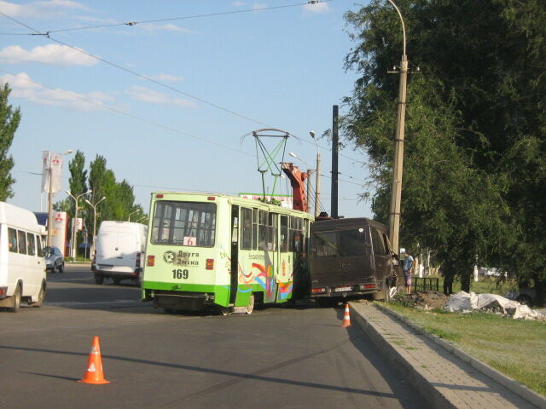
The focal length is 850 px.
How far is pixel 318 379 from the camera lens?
401 inches

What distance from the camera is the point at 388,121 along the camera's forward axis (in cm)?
2908

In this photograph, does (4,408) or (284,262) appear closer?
(4,408)

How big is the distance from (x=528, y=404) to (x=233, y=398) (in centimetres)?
288

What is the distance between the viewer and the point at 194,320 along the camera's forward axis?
19.4m

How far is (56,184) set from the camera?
65.0 metres

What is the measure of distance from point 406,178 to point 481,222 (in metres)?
2.89

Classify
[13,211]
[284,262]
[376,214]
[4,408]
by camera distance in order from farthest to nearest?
[376,214], [284,262], [13,211], [4,408]

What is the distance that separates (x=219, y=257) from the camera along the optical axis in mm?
20266

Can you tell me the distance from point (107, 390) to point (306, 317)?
13228 mm

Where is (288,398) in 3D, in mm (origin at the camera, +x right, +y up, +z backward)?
(162, -1994, -8719)

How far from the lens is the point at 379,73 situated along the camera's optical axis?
3275 cm

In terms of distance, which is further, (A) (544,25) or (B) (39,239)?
(A) (544,25)

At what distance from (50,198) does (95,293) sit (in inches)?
1316

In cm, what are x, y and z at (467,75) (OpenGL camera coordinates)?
(701, 467, -3064)

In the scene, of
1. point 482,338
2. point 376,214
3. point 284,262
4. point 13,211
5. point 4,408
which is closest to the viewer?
point 4,408

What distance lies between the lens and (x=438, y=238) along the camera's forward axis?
29.3 metres

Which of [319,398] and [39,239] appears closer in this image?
[319,398]

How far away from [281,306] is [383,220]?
428 inches

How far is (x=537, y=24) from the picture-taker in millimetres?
26625

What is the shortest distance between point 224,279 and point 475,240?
12.4 meters

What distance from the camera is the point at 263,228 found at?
2339 cm

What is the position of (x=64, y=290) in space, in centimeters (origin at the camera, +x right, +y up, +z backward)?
(-776, -322, -3156)
